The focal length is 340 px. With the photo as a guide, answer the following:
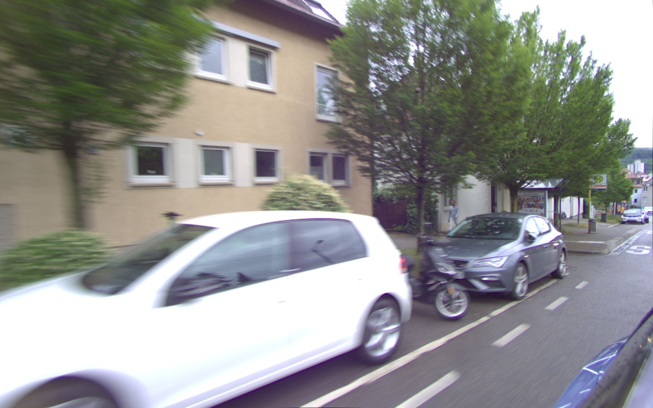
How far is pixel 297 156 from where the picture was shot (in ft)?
35.5

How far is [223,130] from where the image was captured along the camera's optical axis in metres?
9.12

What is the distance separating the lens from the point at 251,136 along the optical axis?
969 centimetres

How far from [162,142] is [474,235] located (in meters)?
7.32

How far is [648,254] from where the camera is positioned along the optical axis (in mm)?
10975

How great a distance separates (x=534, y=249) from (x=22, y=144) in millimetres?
7817

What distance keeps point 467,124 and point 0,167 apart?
1014 centimetres

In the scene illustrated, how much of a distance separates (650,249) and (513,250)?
37.8ft

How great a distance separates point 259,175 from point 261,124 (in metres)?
2.27

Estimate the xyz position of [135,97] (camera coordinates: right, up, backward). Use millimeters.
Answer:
(-2051, 1085, -3709)

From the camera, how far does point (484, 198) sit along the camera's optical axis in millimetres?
21148

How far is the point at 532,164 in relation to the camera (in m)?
12.4

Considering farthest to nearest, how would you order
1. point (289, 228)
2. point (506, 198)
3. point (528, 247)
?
point (506, 198)
point (528, 247)
point (289, 228)

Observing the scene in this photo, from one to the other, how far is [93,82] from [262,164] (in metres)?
8.55

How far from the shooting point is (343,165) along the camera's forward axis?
12.9 metres

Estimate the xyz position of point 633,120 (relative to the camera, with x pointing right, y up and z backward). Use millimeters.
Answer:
(17033, 4176, -18446)

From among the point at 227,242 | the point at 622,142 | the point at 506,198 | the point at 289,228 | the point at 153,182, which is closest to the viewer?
the point at 289,228

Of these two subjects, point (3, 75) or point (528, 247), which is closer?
point (3, 75)

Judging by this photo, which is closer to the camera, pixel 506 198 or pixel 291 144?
pixel 291 144

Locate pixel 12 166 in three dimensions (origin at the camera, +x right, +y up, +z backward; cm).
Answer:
(-579, 60, -631)

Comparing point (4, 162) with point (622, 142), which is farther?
point (622, 142)

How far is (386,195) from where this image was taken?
16783 mm

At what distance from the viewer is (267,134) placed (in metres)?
10.0
